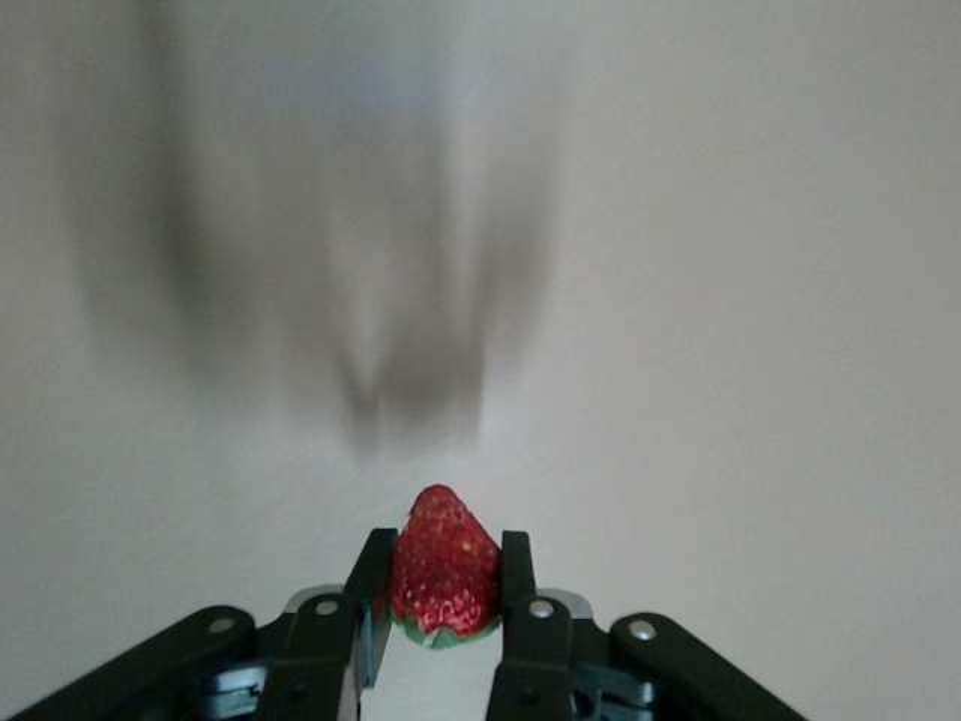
Let's figure out how wide the red strawberry is. Measure in inches.
1.0 in.
Let me know the length of the red strawberry. Measure in inches.
1.6 in.
